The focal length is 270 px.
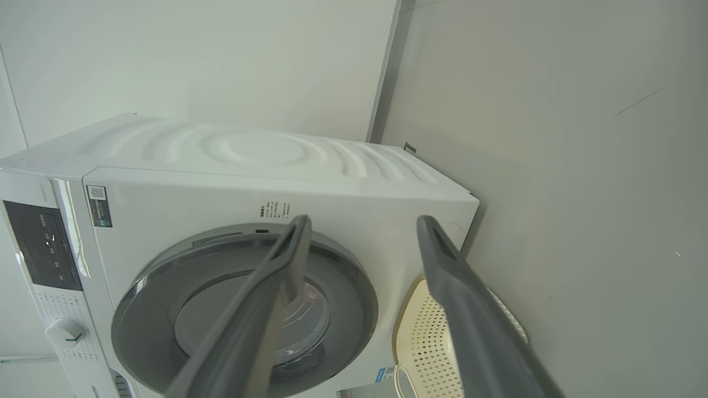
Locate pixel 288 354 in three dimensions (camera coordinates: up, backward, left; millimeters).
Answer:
(-327, -658, 159)

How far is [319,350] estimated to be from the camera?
0.648 meters

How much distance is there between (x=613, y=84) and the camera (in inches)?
14.48

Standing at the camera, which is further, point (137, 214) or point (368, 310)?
point (368, 310)

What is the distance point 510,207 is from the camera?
0.532 m

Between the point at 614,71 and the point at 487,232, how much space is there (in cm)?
33.6

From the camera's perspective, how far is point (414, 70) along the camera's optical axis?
91.5 cm

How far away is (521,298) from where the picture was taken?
1.622ft

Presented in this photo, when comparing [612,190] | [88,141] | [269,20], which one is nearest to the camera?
[612,190]

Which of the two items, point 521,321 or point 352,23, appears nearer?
point 521,321

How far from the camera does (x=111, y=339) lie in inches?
17.41

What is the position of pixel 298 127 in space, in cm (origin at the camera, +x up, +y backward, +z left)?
(34.3, -99.7, 20.1)

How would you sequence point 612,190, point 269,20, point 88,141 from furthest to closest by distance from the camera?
point 269,20
point 88,141
point 612,190

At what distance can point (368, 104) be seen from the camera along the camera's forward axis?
1012 millimetres

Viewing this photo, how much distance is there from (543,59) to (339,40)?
64.6 centimetres

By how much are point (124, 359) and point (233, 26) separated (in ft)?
2.963

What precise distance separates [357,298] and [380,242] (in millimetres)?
121

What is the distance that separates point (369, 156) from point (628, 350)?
0.646 meters

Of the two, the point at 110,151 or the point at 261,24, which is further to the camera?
the point at 261,24

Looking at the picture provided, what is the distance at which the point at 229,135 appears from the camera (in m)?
0.675

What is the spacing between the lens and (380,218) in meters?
0.517

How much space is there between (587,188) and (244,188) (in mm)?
529

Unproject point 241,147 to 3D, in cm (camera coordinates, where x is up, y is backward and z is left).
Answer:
(16.4, -60.4, 25.0)
